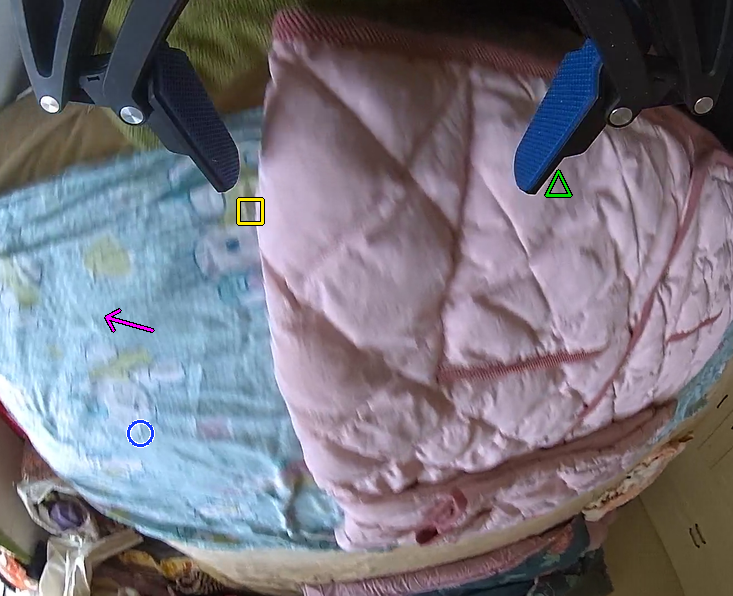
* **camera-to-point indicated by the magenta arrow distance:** 17cm
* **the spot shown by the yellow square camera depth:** 15cm
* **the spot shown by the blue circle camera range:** 24cm
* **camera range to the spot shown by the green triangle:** 13cm
